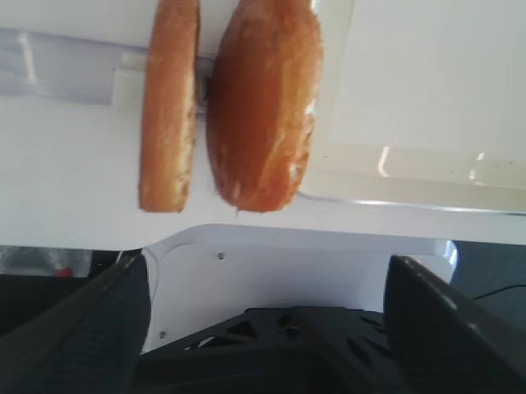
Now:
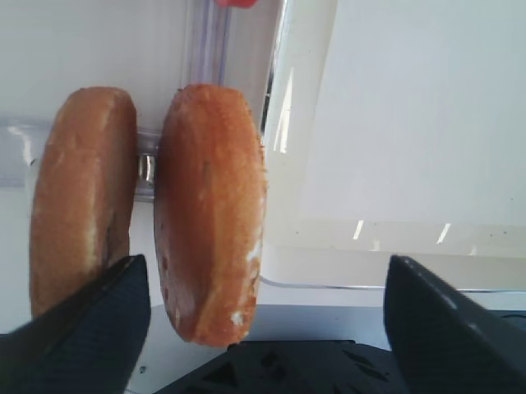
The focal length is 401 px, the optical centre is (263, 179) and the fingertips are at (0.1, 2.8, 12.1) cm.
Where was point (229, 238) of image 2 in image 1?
[293, 92]
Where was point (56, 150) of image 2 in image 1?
[164, 16]
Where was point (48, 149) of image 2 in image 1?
[158, 16]
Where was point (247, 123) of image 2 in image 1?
[307, 5]
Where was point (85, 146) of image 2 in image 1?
[185, 15]
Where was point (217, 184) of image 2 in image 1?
[285, 47]
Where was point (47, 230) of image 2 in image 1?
[160, 72]
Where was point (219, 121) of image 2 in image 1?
[285, 1]
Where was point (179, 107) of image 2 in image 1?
[243, 10]
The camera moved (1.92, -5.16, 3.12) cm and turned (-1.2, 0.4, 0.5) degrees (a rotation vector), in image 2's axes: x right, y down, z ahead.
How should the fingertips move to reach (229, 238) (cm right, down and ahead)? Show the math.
Match in image 1: (293, 92)
Lens distortion: small
Without the rotation = (293, 92) rotated by (1.2, -0.4, -0.5) degrees = (290, 83)
Disparity in y = 83 - 238 = -155 px
Pixels from centre = 83 - 179 = -96 px
Depth = (focal length · move down - pixels from centre · move ahead) / disparity = (401 · (-5.16) - (-96) · 3.12) / (-155) = (-2069.16 - (-299.52)) / (-155) = -1769.64 / (-155) = 11.4 cm
Right of the camera = (x - centre x) · depth / focal length = (229 - 263) · 11.4 / 401 = -1.0 cm
Down from the camera = (y - centre y) · depth / focal length = (238 - 179) · 11.4 / 401 = 1.7 cm
Offset = (right, down, depth) - fingertips = (-1.0, 1.7, 11.4) - (0.1, 2.8, 12.1) = (-1.1, -1.1, -0.7) cm
Between the fingers? maybe
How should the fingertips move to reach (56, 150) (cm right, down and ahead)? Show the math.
Match in image 1: (164, 16)
Lens distortion: small
Without the rotation = (164, 16) rotated by (1.2, -0.4, -0.5) degrees = (159, 7)
Disparity in y = 7 - 150 = -143 px
Pixels from centre = 7 - 179 = -172 px
Depth = (focal length · move down - pixels from centre · move ahead) / disparity = (401 · (-5.16) - (-172) · 3.12) / (-143) = (-2069.16 - (-536.64)) / (-143) = -1532.52 / (-143) = 10.7 cm
Right of the camera = (x - centre x) · depth / focal length = (56 - 263) · 10.7 / 401 = -5.5 cm
Down from the camera = (y - centre y) · depth / focal length = (150 - 179) · 10.7 / 401 = -0.8 cm
Offset = (right, down, depth) - fingertips = (-5.5, -0.8, 10.7) - (0.1, 2.8, 12.1) = (-5.6, -3.6, -1.4) cm
Between the fingers? no
